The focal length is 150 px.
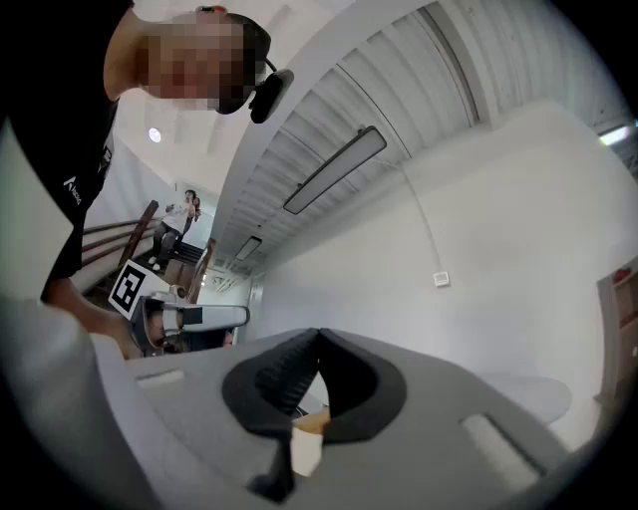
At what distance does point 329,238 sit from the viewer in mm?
2050

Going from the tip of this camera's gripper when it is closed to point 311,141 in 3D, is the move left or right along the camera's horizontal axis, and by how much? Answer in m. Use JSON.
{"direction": "left", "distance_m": 0.082}

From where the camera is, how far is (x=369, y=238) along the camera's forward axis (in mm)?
1519

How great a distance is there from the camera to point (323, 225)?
2.279 metres

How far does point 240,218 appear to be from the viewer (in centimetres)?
256.3

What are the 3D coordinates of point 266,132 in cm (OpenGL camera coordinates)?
(-49.9, 111.8, -114.3)

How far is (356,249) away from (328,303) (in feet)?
2.216

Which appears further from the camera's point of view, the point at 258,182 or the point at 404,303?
the point at 258,182

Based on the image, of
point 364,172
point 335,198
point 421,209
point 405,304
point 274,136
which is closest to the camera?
point 405,304

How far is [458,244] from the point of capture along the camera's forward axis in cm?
84.5

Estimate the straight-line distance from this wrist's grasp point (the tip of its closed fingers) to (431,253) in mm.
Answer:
1229

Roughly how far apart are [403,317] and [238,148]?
2119mm

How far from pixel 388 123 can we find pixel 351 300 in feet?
5.876

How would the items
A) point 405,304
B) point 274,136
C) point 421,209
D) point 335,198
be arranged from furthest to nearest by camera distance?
point 335,198
point 274,136
point 421,209
point 405,304

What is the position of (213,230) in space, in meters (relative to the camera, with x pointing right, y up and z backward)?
(-2.035, 0.415, -2.514)

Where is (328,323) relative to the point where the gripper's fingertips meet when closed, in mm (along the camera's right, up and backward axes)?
(98, -708, -1405)

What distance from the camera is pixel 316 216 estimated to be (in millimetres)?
2456

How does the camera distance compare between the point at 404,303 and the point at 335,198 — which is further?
the point at 335,198

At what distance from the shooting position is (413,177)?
4.289ft

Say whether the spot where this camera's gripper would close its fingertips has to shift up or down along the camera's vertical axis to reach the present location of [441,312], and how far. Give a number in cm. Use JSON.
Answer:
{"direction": "down", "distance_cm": 34.8}

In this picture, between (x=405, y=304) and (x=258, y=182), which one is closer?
(x=405, y=304)

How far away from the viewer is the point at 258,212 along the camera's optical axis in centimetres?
242.2

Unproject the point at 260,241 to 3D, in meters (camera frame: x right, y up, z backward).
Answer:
(-1.060, 0.191, -2.571)

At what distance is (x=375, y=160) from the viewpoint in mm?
1459

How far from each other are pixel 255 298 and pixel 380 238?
322.4 cm

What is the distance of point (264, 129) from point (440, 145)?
5.818 ft

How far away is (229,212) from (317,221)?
1.421 m
